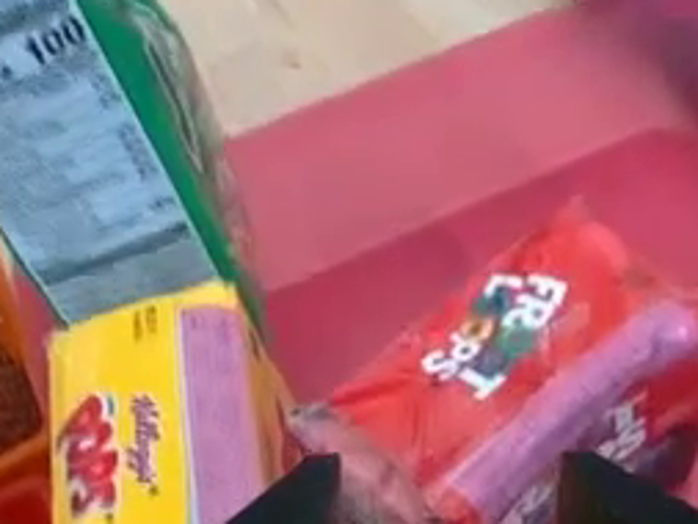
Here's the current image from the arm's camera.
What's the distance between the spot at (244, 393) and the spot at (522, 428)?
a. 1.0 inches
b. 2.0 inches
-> b. 2.0 inches
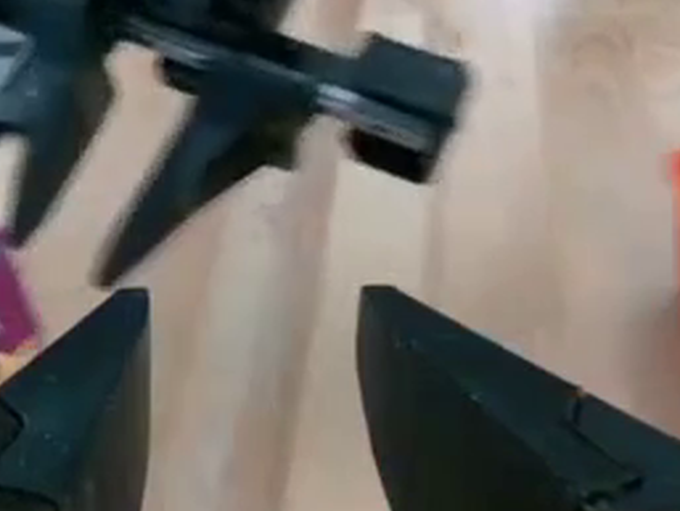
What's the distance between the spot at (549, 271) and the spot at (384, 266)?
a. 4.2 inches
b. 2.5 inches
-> b. 2.5 inches
